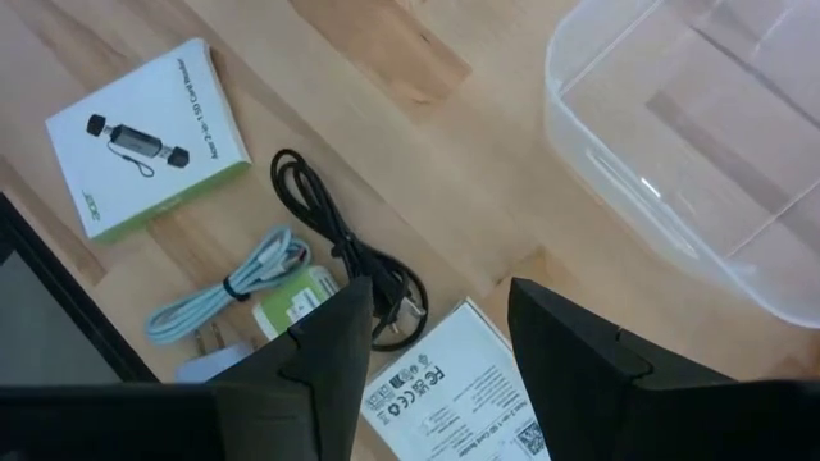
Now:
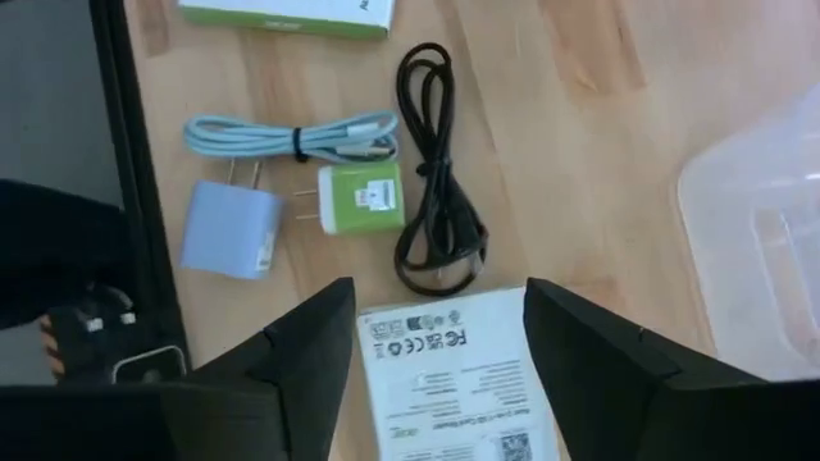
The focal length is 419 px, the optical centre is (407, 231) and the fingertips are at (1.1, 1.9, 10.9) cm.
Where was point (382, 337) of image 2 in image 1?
[379, 406]
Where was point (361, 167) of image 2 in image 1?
[280, 289]
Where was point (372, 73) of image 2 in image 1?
[256, 198]
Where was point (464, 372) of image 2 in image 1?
[456, 399]
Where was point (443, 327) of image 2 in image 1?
[420, 372]
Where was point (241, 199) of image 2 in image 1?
[215, 364]
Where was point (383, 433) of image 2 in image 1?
out of view
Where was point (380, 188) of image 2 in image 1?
[303, 299]
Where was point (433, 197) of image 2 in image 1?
[354, 270]
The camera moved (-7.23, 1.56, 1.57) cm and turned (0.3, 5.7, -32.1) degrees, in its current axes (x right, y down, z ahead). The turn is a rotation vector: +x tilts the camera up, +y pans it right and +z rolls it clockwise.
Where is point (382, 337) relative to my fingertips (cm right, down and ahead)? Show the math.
Same point in image 1: (379, 406)
Lens distortion: small
Corrected for the turn = (379, 406) rotated by (-0.3, -5.7, 32.1) degrees = (247, 358)
Parallax in x = 247 - 382 = -135 px
Pixels from centre = 247 - 407 = -160 px
Depth = (focal length * move right - pixels from centre * move ahead) / parallax = (419 * (-7.23) - (-160) * 1.57) / (-135) = (-3029.37 - (-251.2)) / (-135) = -2778.17 / (-135) = 20.6 cm
Right of the camera = (x - centre x) * depth / focal length = (382 - 407) * 20.6 / 419 = -1.2 cm
Down from the camera = (y - centre y) * depth / focal length = (337 - 231) * 20.6 / 419 = 5.2 cm
From the fingertips = (right, down, depth) - fingertips = (-1.2, 5.2, 20.6) - (1.1, 1.9, 10.9) = (-2.3, 3.3, 9.7) cm
Between the fingers? no
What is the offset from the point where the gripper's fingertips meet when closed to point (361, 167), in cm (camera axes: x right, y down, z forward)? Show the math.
Same point in image 1: (280, 289)
Lens distortion: small
Corrected for the turn = (280, 289) rotated by (-0.3, -5.7, 32.1) degrees = (222, 202)
Parallax in x = 222 - 361 = -139 px
Pixels from centre = 222 - 407 = -185 px
Depth = (focal length * move right - pixels from centre * move ahead) / parallax = (419 * (-7.23) - (-185) * 1.57) / (-139) = (-3029.37 - (-290.45)) / (-139) = -2738.92 / (-139) = 19.7 cm
Right of the camera = (x - centre x) * depth / focal length = (361 - 407) * 19.7 / 419 = -2.2 cm
Down from the camera = (y - centre y) * depth / focal length = (167 - 231) * 19.7 / 419 = -3.0 cm
From the fingertips = (right, down, depth) - fingertips = (-2.2, -3.0, 19.7) - (1.1, 1.9, 10.9) = (-3.3, -4.9, 8.8) cm
Between the fingers? no
